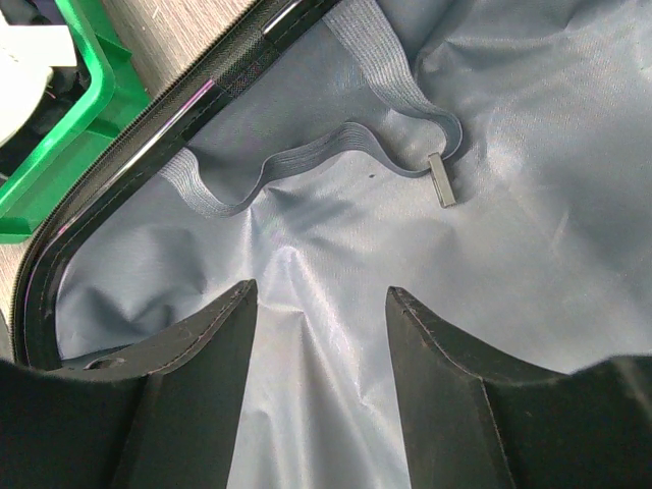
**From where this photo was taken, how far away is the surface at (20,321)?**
21.9 centimeters

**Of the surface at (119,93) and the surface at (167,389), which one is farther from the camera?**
the surface at (119,93)

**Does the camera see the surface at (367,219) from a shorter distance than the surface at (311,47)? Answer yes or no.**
no

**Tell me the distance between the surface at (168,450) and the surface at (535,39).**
25.1 centimeters

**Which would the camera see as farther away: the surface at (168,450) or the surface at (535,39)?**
the surface at (535,39)

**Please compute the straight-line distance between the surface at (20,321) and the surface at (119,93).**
18.2 centimeters

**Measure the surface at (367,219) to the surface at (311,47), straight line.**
10.4 centimeters

